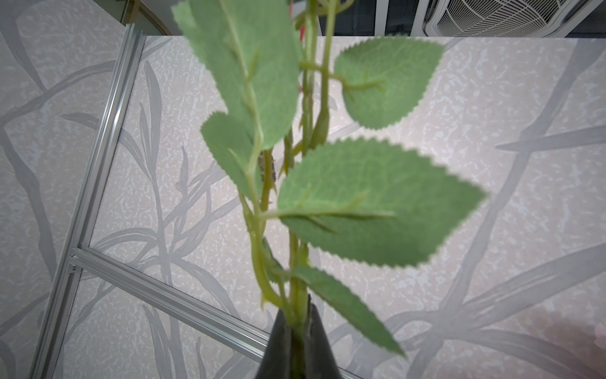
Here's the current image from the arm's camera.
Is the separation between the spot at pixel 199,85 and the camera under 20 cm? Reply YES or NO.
NO
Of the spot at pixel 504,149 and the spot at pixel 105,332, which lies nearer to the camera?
spot at pixel 504,149
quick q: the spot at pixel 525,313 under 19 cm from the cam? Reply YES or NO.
NO
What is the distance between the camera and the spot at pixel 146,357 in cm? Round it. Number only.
46
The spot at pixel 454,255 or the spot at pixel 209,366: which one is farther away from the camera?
spot at pixel 209,366
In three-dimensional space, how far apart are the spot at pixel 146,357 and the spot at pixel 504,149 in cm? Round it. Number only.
77
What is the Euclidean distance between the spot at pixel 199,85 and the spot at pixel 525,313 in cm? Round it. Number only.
71
